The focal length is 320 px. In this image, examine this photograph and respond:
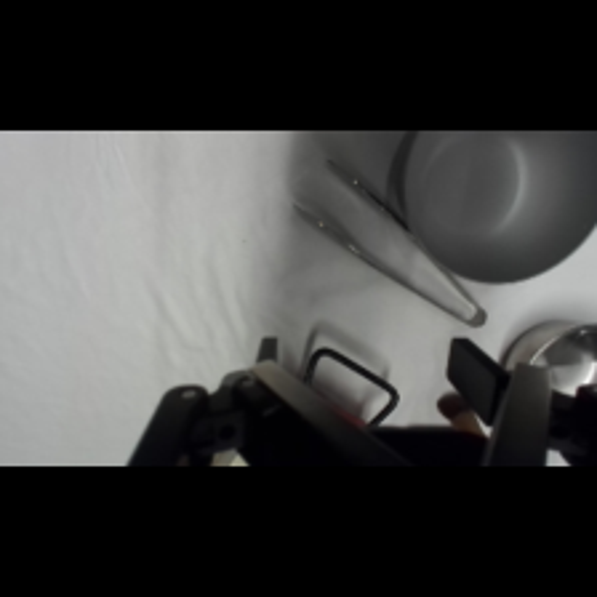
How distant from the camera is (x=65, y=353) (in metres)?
0.368

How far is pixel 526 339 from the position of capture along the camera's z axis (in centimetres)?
36.8

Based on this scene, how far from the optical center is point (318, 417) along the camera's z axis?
85 mm

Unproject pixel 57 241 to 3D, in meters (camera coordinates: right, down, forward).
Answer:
(-0.257, -0.065, 0.342)

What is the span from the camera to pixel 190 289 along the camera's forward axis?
0.355 meters

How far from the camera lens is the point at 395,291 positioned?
0.360m

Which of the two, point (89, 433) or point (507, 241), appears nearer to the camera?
point (507, 241)

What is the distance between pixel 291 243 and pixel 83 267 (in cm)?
22.6

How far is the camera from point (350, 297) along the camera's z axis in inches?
14.17

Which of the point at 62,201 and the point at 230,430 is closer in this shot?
the point at 230,430

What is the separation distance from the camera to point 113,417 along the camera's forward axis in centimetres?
38.6

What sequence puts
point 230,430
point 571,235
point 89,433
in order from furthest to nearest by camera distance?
point 89,433 → point 571,235 → point 230,430

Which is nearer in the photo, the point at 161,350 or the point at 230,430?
the point at 230,430

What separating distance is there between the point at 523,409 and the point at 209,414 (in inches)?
3.50

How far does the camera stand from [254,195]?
335 millimetres

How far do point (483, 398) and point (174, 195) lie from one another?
0.326 meters

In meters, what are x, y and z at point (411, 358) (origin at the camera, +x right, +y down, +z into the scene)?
(0.131, 0.066, 0.377)

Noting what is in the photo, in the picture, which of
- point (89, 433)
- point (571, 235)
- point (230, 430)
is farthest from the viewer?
point (89, 433)

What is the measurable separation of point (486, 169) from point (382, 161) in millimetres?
107

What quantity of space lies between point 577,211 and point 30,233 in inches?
21.71

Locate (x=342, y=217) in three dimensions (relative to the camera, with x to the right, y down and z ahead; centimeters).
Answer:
(4.5, -9.1, 34.2)

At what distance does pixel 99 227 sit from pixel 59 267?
0.210 feet

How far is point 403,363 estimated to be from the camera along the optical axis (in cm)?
37.8
